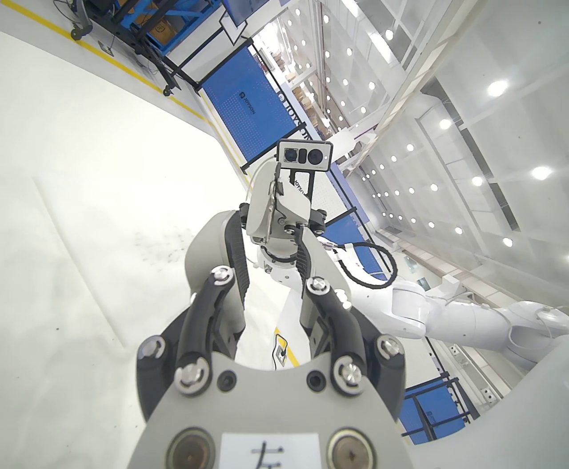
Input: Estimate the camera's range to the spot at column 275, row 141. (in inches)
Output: about 122.9in
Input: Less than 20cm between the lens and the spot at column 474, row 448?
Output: no
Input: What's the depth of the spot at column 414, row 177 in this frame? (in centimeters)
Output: about 591.9cm
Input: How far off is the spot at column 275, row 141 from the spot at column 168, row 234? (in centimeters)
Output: about 312.2cm
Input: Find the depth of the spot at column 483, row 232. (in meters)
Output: about 4.757m
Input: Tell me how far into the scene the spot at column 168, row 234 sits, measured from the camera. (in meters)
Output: about 0.324m
